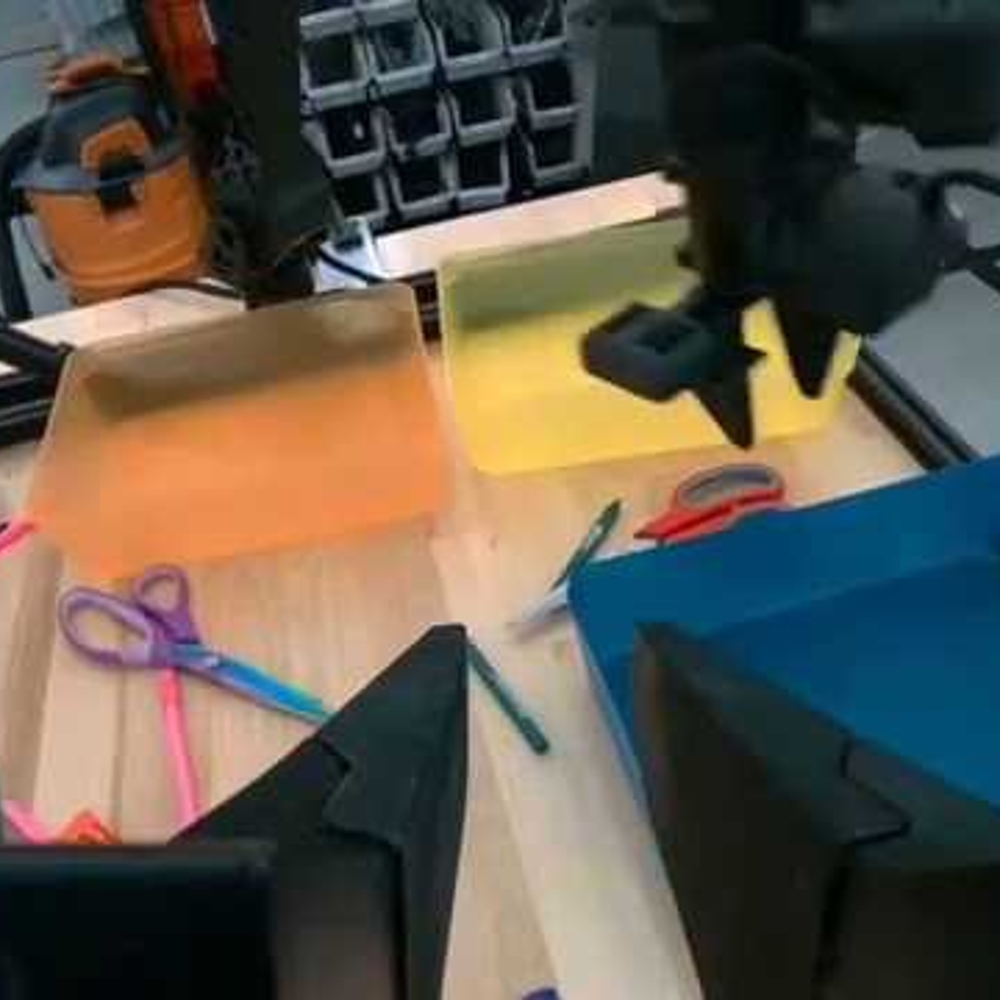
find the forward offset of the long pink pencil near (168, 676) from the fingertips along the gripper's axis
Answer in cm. around 34.1 cm
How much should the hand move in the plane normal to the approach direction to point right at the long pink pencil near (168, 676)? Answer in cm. left 17.5 cm and down 21.2 cm
